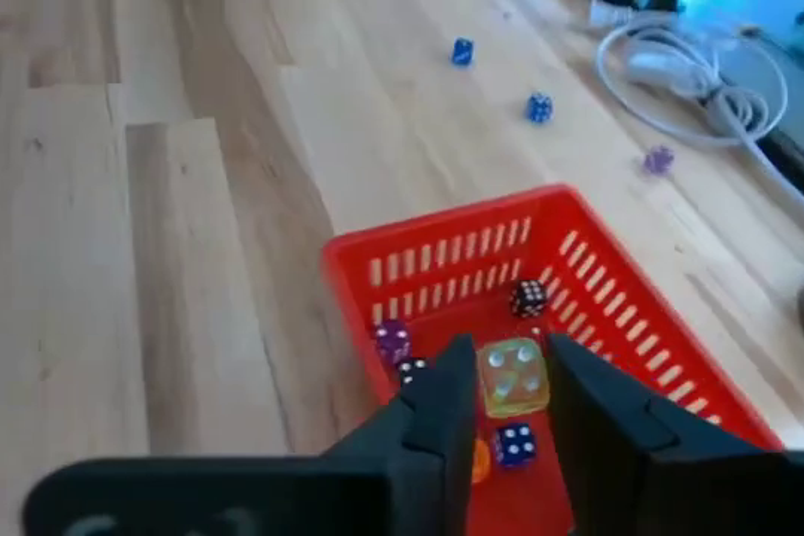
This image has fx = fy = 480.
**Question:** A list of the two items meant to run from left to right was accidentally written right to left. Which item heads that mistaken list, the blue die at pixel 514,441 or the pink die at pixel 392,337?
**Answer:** the blue die

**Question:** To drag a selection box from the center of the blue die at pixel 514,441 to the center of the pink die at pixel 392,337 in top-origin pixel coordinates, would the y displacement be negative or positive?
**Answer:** negative

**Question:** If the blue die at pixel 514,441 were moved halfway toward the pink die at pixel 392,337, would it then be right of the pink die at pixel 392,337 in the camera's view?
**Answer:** yes

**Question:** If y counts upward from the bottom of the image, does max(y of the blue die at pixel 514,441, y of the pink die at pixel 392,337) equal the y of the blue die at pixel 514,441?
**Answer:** no

